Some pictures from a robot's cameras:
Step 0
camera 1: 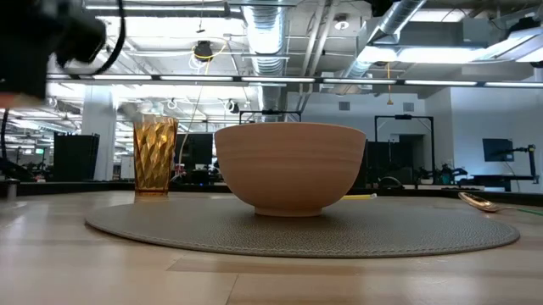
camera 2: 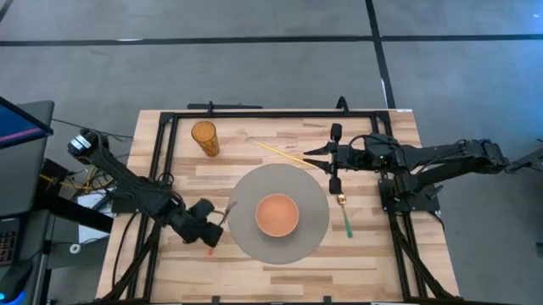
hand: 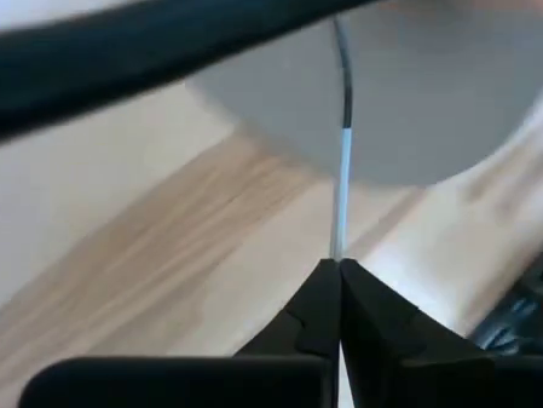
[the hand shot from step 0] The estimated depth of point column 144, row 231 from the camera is 7 inches.
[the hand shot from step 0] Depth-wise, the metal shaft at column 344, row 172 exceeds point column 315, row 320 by 6 inches.
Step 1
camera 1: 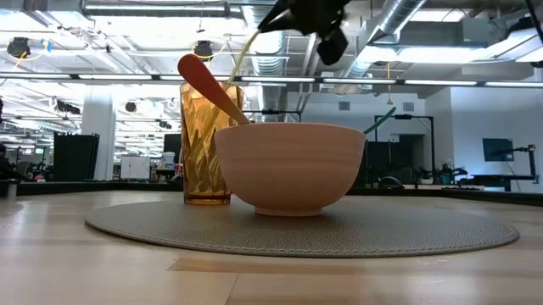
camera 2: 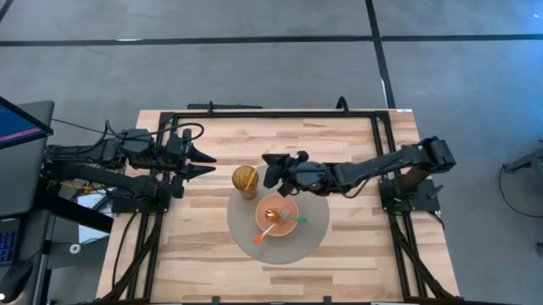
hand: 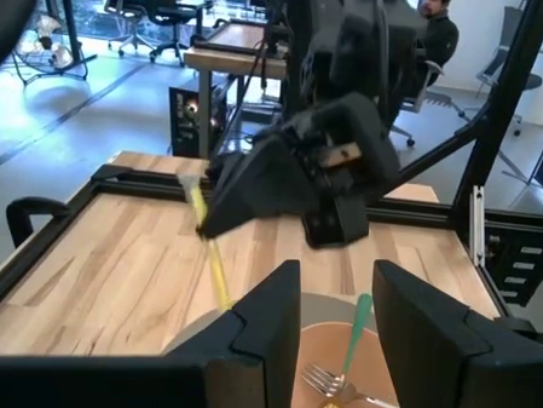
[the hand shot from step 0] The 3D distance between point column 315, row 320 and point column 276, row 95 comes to 6 inches.
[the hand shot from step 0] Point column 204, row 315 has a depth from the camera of 8 inches.
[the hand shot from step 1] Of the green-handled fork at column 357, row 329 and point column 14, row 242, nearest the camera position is the green-handled fork at column 357, row 329.
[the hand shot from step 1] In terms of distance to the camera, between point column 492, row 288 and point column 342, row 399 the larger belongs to point column 492, row 288.
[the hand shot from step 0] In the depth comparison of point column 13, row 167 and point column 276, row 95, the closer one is point column 13, row 167.
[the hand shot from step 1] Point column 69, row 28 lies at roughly 164 inches from the camera.
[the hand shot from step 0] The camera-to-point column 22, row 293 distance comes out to 6 inches.
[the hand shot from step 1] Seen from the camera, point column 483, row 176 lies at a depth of 28 inches.
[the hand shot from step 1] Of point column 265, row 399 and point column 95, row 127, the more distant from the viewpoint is point column 95, row 127.
